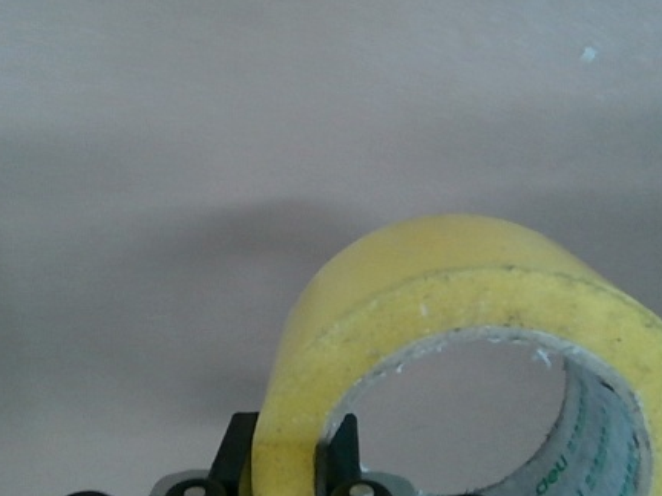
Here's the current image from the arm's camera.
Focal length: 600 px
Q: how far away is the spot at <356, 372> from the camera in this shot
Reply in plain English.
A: Maybe 5.5 inches.
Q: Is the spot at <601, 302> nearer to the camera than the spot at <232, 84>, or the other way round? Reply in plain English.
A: I'd say the spot at <601, 302>.
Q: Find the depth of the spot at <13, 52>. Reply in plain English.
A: It's 10.5 inches away.
